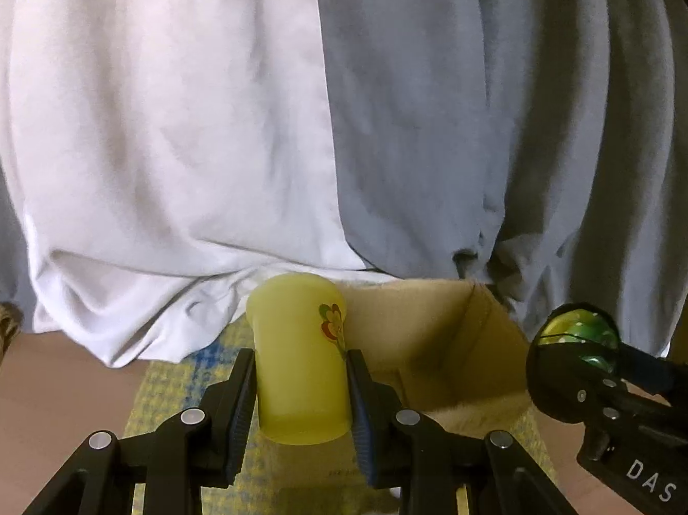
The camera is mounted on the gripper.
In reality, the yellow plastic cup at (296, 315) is 3.0 centimetres wide.
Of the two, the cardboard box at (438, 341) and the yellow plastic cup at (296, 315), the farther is the cardboard box.
